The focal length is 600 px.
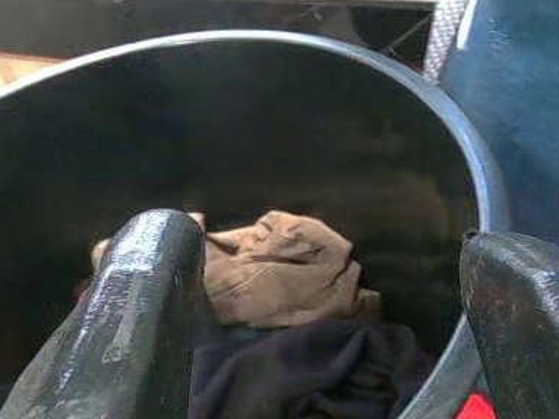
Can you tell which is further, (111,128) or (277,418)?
(111,128)

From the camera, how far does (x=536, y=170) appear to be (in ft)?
1.38

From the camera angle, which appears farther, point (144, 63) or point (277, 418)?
point (144, 63)

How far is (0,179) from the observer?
34.0 cm

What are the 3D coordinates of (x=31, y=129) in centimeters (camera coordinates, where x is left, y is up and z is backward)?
(14.5, 4.6, -34.2)

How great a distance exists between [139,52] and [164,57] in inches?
0.58

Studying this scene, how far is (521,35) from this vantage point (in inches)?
14.96

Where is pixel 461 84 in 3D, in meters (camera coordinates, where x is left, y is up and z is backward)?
(-0.142, 0.098, -0.457)

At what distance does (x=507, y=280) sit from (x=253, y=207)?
325 mm

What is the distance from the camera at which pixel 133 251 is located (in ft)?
0.26

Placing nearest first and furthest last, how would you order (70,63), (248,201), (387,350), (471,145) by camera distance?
(471,145) < (387,350) < (70,63) < (248,201)

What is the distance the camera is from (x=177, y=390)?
2.98 inches

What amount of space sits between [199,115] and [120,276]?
30.6 centimetres

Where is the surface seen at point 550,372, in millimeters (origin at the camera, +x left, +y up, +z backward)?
(-32, -19, -70)

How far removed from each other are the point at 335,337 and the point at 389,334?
0.088 ft

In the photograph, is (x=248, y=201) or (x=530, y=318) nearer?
(x=530, y=318)

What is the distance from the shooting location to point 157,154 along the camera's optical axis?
385mm

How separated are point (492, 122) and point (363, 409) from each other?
0.875ft

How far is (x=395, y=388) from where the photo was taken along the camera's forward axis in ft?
0.84

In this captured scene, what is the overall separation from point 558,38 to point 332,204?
0.17m

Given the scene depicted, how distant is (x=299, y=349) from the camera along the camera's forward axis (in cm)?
26.5

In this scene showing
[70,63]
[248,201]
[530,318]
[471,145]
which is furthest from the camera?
[248,201]

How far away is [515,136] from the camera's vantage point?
0.42 metres
